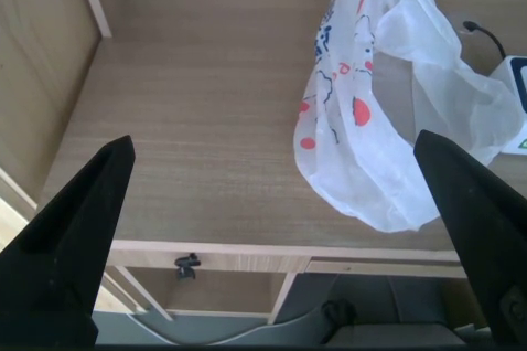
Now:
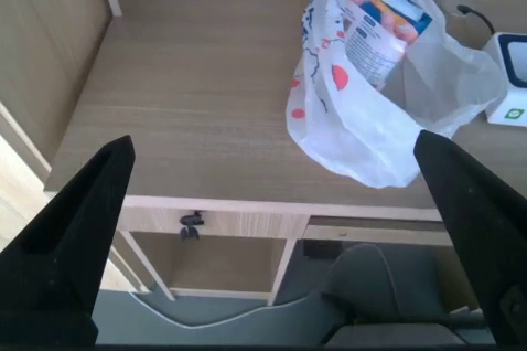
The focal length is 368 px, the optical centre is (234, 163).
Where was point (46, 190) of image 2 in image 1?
hidden
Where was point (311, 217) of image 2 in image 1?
[313, 258]
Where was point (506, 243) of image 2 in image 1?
on the gripper
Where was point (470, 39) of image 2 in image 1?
[479, 61]
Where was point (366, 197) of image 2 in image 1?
[374, 240]
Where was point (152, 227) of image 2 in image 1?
[147, 264]
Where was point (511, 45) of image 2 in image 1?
[524, 70]
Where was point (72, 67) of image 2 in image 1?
[58, 96]
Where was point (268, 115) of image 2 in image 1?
[268, 146]
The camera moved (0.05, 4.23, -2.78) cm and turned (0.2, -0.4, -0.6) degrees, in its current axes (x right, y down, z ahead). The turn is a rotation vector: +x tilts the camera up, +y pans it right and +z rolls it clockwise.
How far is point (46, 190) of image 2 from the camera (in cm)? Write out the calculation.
Match in image 1: hidden, so can't triangulate
Depth ≈ 40.2 cm
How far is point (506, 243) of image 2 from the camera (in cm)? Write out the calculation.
Match in image 1: it moves with the camera, so can't triangulate
Depth ≈ 8.1 cm
